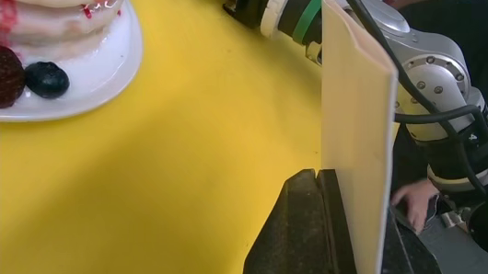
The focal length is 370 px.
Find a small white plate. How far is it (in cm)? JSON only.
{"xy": [117, 54], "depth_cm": 14.5}
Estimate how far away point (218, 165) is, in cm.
18.9
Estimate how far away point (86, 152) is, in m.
0.144
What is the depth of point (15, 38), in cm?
11.1
